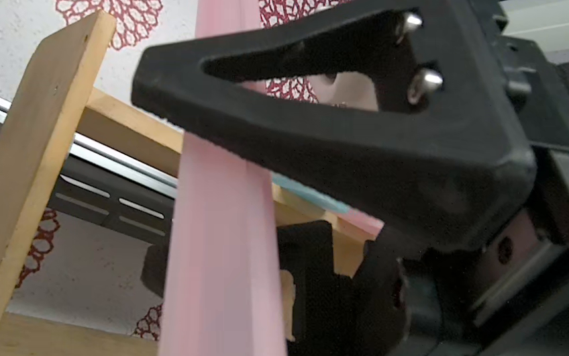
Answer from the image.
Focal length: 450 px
Question: From this vantage point, how far off is point <470, 284>?
Answer: Depth: 0.128m.

Question: Does the gap between the lens and point <467, 148> exceed 0.2m?
Answer: No

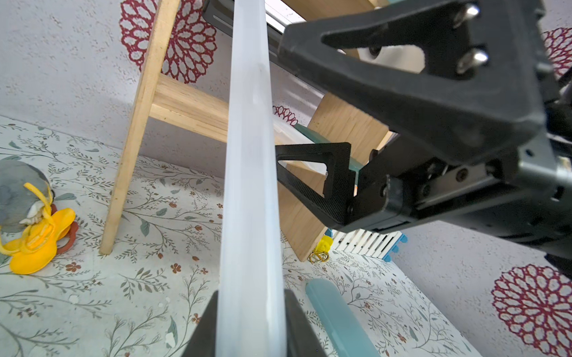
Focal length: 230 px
Question: From this vantage point, how far off is point <154, 32>?
Answer: Depth: 0.197m.

Question: Does the gap between the lens and point <273, 301> exceed 0.14m?
Answer: No

